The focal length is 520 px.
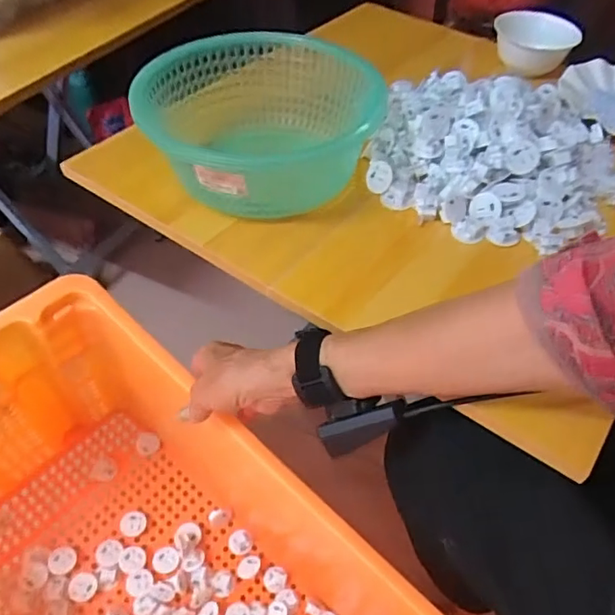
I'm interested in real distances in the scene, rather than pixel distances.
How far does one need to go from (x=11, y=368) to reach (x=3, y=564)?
29.9 centimetres

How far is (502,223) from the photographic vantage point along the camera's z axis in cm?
51.6

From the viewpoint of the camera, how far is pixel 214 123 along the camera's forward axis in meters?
0.631

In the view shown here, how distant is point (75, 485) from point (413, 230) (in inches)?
22.48

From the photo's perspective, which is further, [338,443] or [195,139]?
[195,139]

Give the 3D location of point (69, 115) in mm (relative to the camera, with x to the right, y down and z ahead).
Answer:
(-483, -390, 1136)

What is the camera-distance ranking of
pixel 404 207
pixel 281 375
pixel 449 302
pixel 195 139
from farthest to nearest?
pixel 195 139, pixel 404 207, pixel 281 375, pixel 449 302

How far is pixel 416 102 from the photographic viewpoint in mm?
637

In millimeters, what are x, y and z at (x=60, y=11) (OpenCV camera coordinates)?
(-415, -498, 954)

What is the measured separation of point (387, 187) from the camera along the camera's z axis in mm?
552

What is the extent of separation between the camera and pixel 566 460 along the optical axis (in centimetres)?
36.8

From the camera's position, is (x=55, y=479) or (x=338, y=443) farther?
(x=55, y=479)

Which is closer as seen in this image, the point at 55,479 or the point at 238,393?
the point at 238,393

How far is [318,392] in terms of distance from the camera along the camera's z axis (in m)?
0.391

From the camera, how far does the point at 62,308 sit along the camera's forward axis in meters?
0.548

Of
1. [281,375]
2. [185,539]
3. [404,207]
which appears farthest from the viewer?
[185,539]

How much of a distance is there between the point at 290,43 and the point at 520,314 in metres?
0.439

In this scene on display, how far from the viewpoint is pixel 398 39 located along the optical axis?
0.888 metres

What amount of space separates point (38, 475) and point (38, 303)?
0.323 meters

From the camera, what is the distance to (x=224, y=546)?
0.724 meters

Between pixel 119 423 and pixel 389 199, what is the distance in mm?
526

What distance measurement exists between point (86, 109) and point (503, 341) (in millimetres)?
1308

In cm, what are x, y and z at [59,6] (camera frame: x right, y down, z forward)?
(-41.5, -50.3, 94.8)
